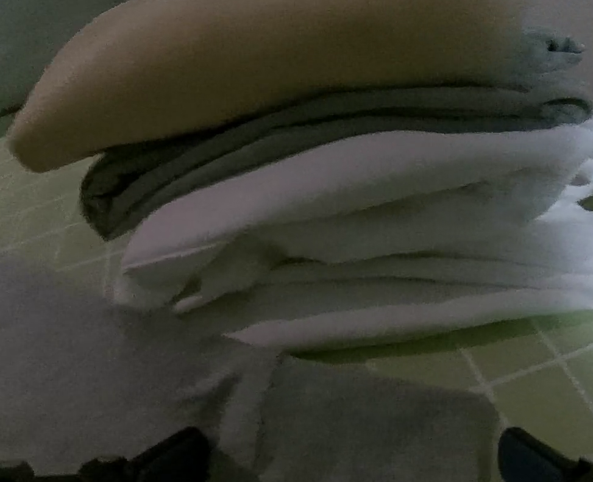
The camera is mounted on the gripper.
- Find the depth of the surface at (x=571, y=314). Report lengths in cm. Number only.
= 16.9
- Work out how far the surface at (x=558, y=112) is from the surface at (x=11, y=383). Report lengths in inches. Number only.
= 9.8
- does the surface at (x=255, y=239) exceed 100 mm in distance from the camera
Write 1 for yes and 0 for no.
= 1
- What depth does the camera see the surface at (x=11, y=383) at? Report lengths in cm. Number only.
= 16.9
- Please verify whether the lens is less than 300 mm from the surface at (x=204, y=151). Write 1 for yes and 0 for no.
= 1
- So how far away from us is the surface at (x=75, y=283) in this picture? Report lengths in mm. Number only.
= 221
